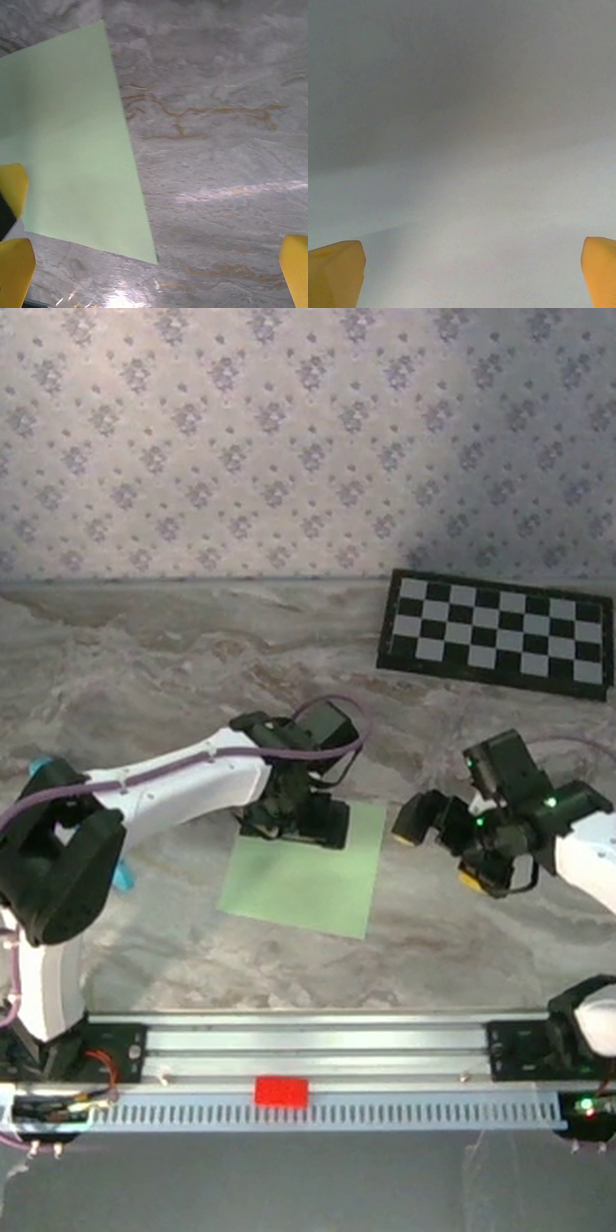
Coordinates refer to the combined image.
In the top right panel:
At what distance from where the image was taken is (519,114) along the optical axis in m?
0.123

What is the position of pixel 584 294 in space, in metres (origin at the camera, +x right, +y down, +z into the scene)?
(0.076, 0.087, 0.162)

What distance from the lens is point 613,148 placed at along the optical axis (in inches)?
5.14

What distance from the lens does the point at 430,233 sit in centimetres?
14.1

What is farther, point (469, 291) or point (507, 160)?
point (469, 291)

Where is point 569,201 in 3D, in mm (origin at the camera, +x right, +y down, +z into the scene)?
(57, 25, 139)

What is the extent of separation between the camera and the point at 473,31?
0.110m

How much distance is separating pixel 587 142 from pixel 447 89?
73 mm

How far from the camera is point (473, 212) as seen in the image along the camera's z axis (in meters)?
0.138

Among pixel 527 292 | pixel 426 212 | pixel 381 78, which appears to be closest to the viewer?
pixel 381 78

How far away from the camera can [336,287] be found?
0.253 feet

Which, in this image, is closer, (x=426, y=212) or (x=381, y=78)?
(x=381, y=78)

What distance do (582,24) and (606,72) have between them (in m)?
0.025

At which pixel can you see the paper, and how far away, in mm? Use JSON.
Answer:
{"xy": [451, 105], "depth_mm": 120}

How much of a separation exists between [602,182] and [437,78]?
99mm

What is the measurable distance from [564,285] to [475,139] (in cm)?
10.8

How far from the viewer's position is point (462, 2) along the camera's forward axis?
10.7cm

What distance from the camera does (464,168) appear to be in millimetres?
130
